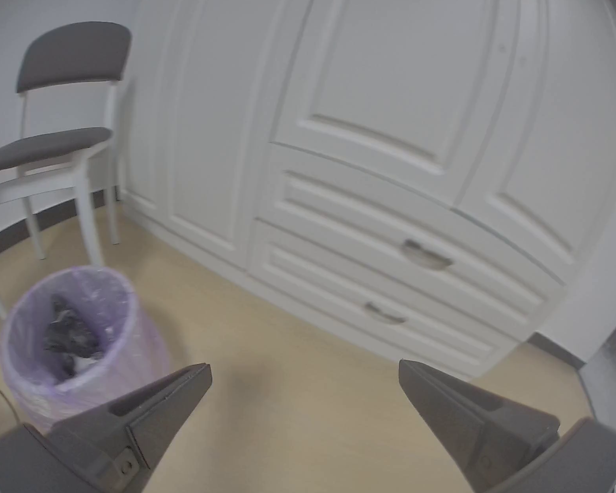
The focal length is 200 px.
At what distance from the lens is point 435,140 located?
0.317 metres

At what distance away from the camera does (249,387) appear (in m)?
0.380

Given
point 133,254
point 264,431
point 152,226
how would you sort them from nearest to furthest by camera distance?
1. point 264,431
2. point 133,254
3. point 152,226

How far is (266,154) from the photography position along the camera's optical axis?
436 mm

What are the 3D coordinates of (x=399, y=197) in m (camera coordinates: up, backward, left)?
(0.095, -0.372, -0.176)

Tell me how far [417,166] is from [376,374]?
527 mm

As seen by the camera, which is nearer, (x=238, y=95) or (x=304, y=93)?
(x=304, y=93)

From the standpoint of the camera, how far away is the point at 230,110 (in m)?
0.422

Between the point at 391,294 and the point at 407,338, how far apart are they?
15.5cm

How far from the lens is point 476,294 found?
37.4cm

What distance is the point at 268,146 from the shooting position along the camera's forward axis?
428mm

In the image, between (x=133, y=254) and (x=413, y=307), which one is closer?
(x=413, y=307)

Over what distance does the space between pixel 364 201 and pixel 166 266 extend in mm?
661

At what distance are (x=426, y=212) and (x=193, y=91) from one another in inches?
25.30

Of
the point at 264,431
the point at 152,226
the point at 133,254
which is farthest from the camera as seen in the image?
the point at 152,226

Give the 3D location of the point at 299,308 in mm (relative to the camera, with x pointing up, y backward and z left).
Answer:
(-183, -586, 25)

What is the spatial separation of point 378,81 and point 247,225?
0.437 metres

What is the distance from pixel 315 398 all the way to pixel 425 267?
15.17 inches

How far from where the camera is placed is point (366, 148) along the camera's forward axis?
0.365 metres

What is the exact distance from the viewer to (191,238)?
2.077 ft

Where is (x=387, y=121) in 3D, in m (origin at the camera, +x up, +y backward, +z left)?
(0.231, -0.334, -0.146)

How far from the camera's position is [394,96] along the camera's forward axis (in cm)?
31.2

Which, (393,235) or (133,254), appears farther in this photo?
(133,254)
